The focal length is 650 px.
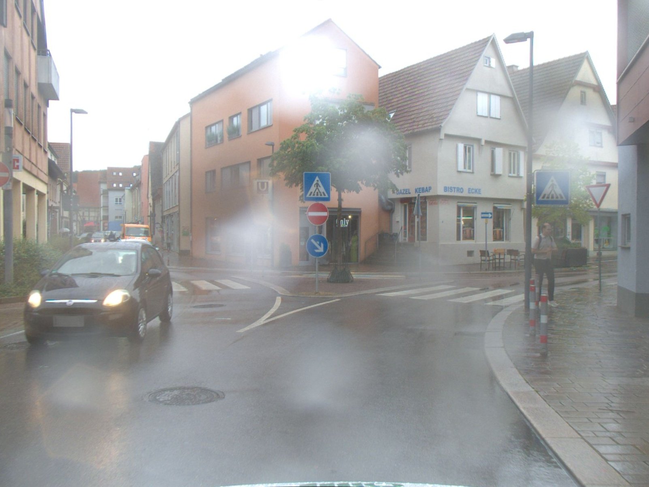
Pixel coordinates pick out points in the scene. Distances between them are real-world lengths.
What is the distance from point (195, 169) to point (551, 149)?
23.6 metres

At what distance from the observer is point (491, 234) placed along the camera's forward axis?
118 feet

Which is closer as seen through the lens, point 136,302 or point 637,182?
point 136,302

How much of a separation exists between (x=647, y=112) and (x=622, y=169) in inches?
185

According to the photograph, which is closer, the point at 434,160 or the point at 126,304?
the point at 126,304

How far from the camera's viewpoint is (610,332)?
10.9m

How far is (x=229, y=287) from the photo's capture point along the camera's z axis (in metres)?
19.9

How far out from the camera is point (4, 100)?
17.7 metres

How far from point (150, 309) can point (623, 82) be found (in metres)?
10.1

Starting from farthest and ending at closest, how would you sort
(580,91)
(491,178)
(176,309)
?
(580,91)
(491,178)
(176,309)

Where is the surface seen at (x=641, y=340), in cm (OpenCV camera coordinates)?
(484, 141, 1006)

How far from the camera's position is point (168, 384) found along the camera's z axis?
22.6ft

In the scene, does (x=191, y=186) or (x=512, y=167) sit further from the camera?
(x=191, y=186)

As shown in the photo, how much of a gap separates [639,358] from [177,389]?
5.90 m

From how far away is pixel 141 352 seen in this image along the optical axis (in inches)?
381

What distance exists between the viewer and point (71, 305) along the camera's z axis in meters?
9.35

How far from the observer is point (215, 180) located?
42.6m

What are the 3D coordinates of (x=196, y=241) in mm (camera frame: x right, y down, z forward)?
(-8875, -145, 45265)

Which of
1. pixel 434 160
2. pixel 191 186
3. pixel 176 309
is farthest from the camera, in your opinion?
pixel 191 186

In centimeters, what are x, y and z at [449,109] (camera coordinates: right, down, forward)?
(633, -647, 3331)

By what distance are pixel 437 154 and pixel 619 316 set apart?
67.9 feet

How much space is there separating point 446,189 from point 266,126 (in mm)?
10008

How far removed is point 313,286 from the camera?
19.6 m
